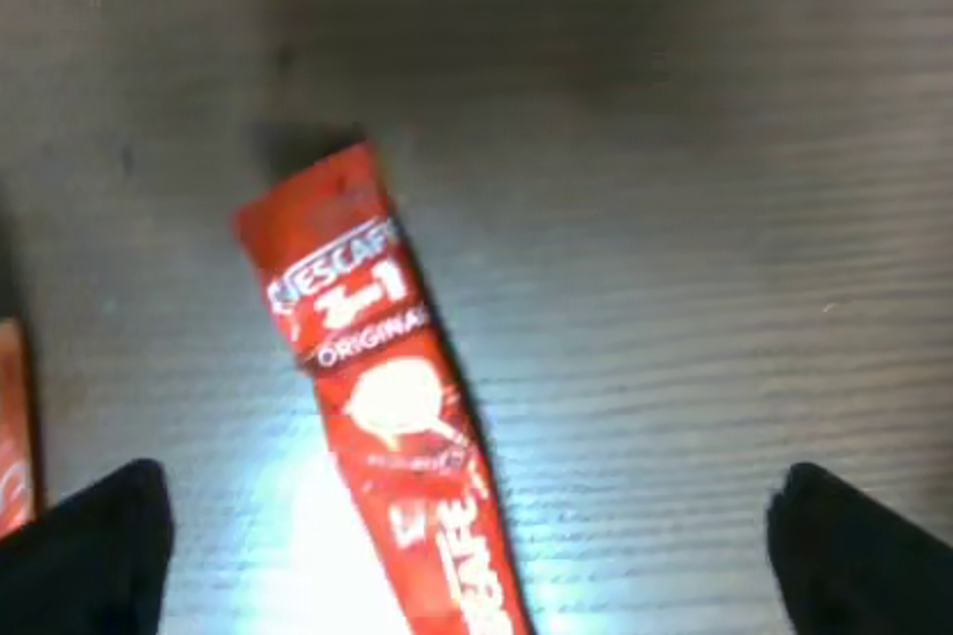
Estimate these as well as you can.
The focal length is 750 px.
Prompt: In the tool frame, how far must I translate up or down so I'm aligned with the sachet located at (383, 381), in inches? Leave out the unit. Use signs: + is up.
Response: -0.9

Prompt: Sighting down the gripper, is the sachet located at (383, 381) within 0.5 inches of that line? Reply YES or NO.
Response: NO

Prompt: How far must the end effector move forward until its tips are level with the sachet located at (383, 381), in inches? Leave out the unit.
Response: 2.2

